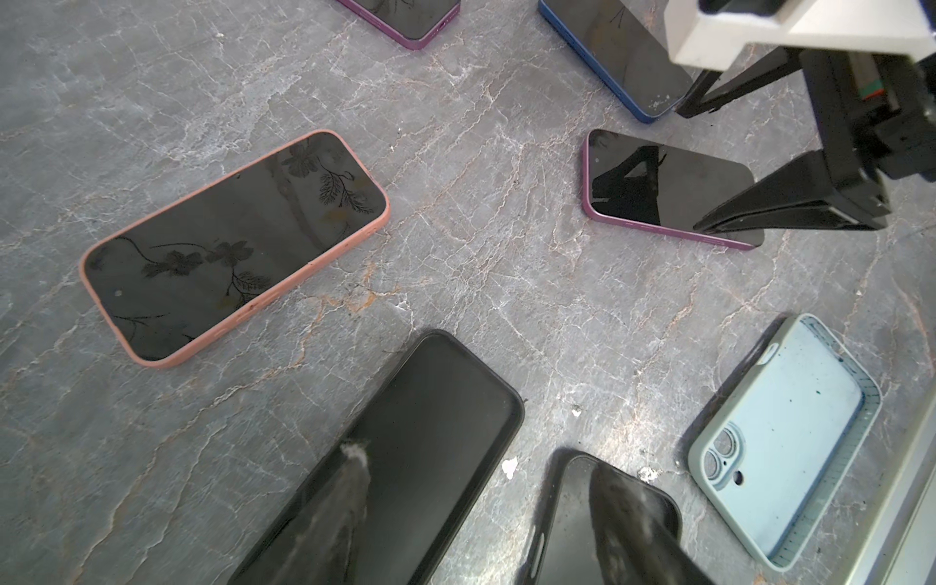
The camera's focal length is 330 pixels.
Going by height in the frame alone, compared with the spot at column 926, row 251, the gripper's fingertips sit lower.
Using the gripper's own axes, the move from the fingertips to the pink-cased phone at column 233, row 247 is 5.3 inches left, 1.0 inches up and 4.4 inches forward.
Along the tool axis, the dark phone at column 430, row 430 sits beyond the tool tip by 2.6 inches.
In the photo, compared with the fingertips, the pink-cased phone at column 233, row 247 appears higher.
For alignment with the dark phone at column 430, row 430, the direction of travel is left.
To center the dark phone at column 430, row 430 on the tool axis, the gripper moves 1.0 inches left and 2.2 inches down.
